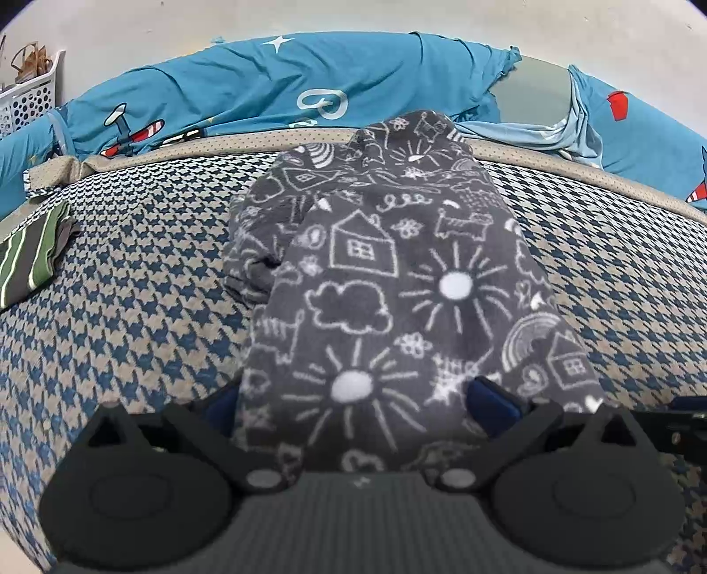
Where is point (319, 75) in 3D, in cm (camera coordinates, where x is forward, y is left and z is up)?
(38.2, 5.9, 32.4)

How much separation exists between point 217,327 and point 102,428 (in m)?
0.130

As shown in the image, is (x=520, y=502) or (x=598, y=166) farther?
(x=598, y=166)

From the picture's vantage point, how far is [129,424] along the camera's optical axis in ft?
0.231

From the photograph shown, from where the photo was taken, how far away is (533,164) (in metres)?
0.378

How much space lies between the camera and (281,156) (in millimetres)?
256

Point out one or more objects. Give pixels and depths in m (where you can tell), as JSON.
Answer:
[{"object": "folded green-striped dark garment", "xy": [31, 265]}, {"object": "dark grey fleece garment", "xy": [398, 274], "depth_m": 0.174}, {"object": "white perforated basket", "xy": [27, 93]}, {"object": "houndstooth bed cover", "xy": [133, 318], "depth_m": 0.197}]

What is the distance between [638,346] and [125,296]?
1.307 feet

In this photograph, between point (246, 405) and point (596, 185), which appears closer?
point (246, 405)

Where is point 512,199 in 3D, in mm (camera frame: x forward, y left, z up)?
(309, -160, 111)

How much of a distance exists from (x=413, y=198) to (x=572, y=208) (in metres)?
0.234

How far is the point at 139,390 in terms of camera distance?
15.8 centimetres

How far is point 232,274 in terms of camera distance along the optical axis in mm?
187

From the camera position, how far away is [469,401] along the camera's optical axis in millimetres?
133

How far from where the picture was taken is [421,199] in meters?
0.205

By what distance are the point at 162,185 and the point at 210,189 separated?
0.083 meters

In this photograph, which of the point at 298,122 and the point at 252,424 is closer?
the point at 252,424

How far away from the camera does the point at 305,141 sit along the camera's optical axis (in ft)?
1.333
